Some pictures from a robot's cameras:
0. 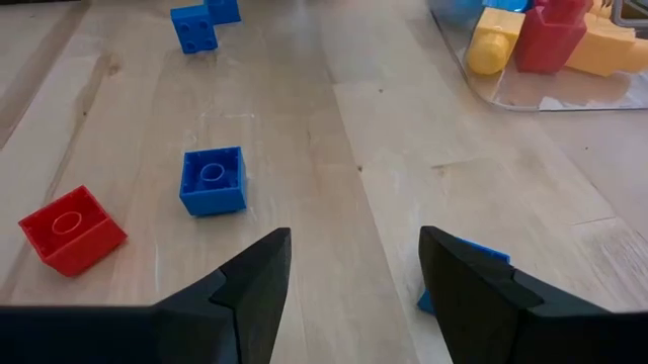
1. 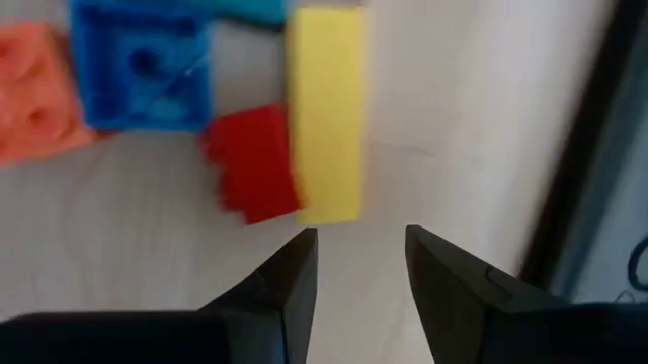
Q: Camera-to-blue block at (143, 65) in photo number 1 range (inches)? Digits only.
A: 3.4
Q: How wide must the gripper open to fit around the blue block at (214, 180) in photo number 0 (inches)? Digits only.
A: 1.4
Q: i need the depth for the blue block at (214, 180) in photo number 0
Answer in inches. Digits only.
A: 6.9
